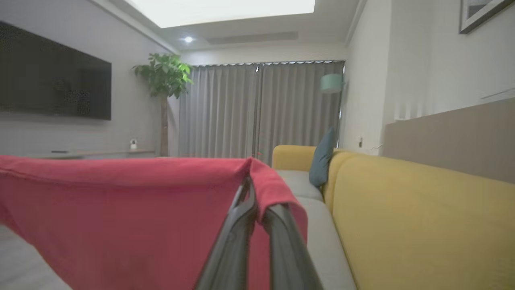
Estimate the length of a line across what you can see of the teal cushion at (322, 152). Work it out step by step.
Actual size ≈ 46.2 cm
Edges: (316, 186), (327, 132)
Size in pixels = √((327 - 316)² + (186 - 132)²) = 55 px
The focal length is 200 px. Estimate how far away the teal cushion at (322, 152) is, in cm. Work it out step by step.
Depth = focal length · actual size / size in pixels = 200 · 46.2 / 55 = 168.0 cm
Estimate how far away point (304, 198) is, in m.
1.308
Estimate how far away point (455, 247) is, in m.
0.270
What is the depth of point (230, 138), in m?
3.741
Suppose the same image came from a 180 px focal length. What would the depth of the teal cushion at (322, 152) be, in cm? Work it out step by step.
Depth = focal length · actual size / size in pixels = 180 · 46.2 / 55 = 151.2 cm
